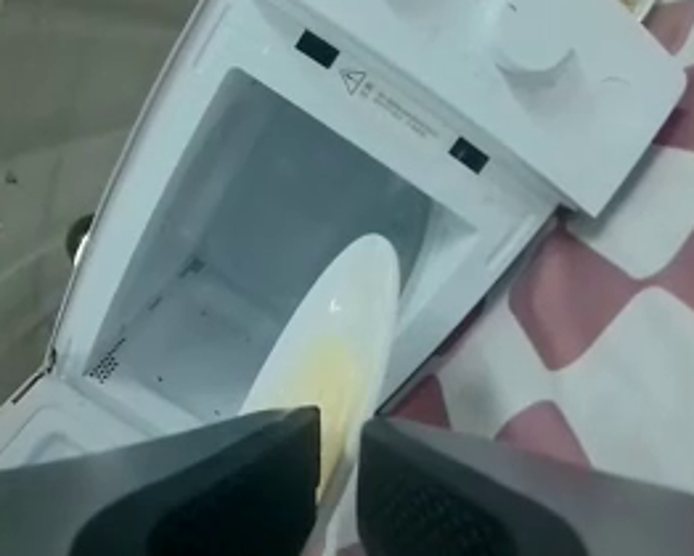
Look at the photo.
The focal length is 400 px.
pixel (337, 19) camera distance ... 5.8 inches
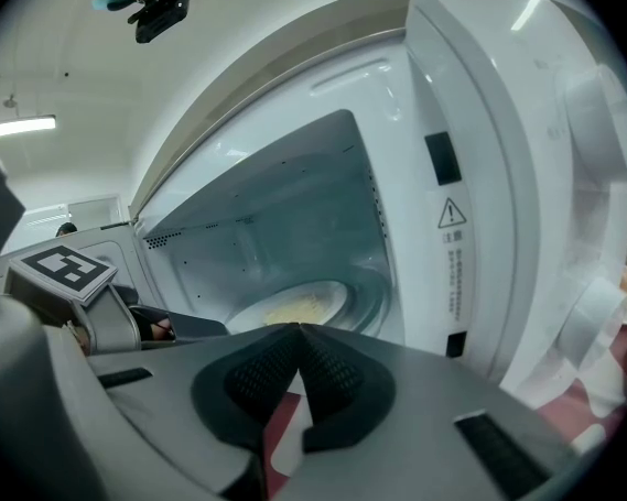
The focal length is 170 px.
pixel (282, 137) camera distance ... 2.8 inches
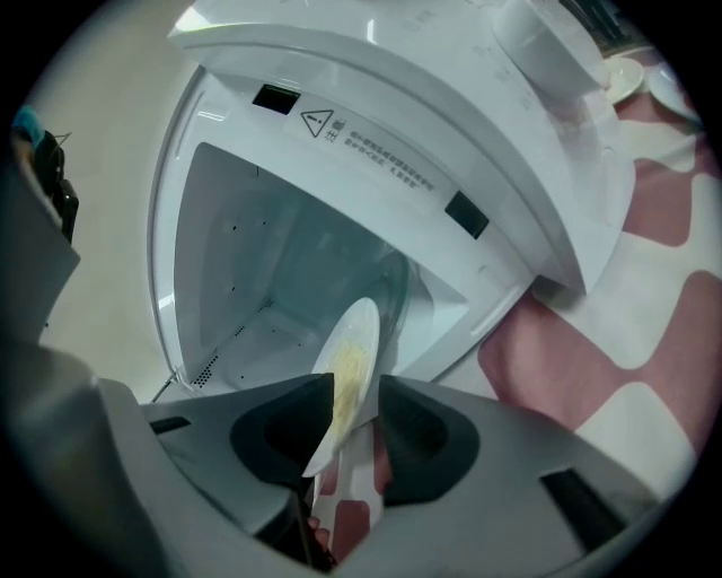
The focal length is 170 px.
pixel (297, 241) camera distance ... 12.5 inches
